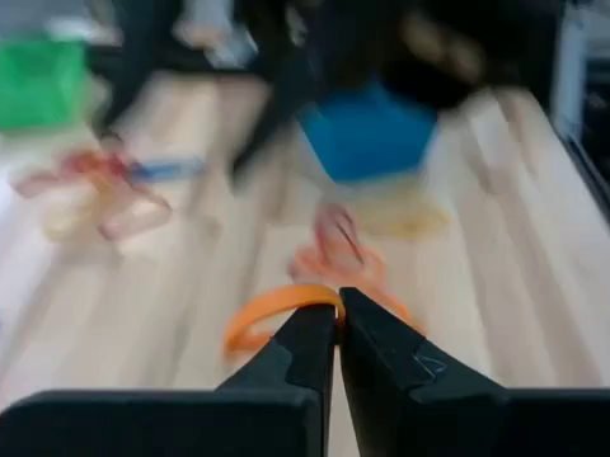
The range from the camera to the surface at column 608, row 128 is 0.575 metres.
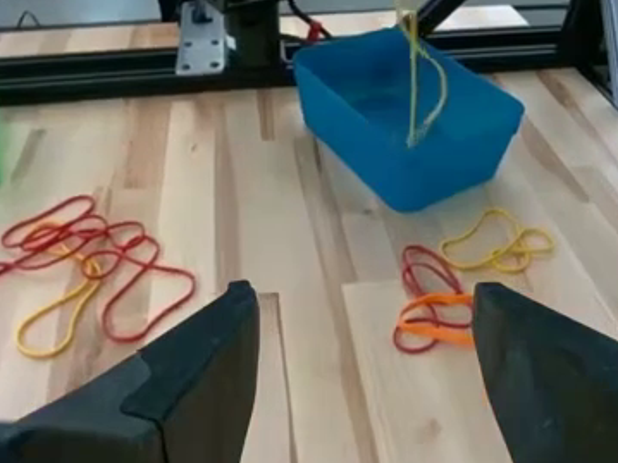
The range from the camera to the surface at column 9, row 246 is 0.419 metres.
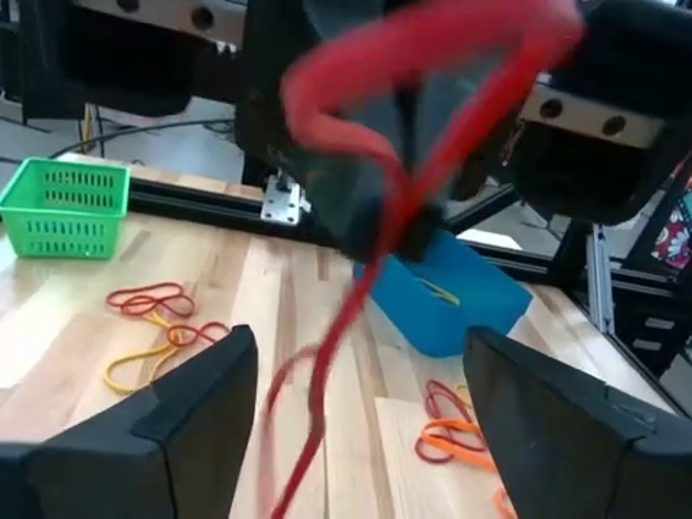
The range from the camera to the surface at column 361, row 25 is 0.101 metres.
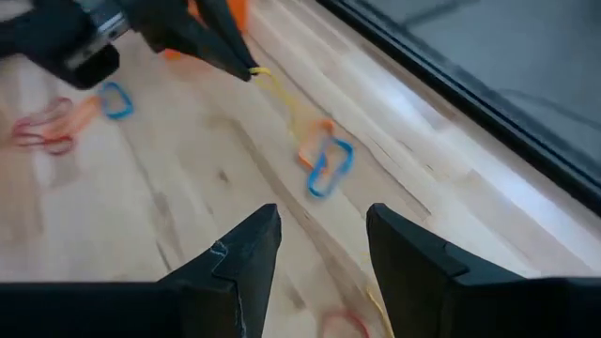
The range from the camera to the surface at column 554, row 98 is 1.499 metres.
